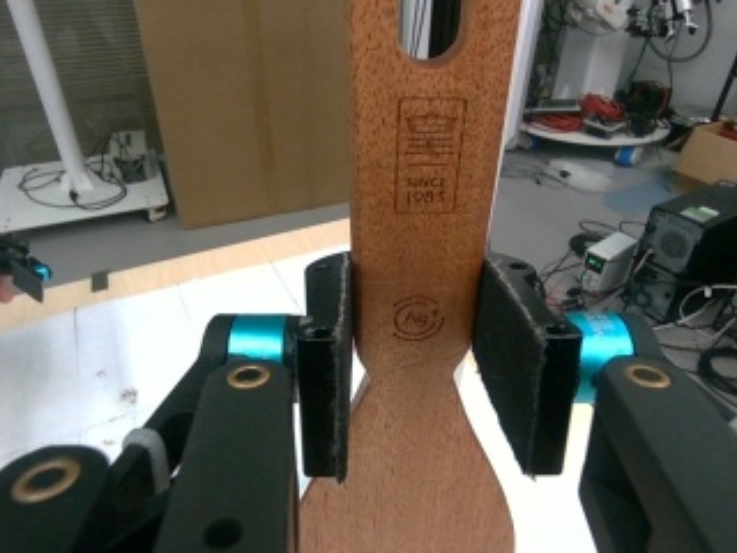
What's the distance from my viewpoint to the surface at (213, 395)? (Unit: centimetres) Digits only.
6

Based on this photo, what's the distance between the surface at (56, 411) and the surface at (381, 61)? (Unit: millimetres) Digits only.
536

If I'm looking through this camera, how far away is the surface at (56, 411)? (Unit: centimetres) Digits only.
48

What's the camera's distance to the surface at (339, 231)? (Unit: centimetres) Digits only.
79

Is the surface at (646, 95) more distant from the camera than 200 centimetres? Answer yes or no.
Yes.

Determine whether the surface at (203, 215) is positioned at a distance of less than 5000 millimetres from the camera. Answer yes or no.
Yes.

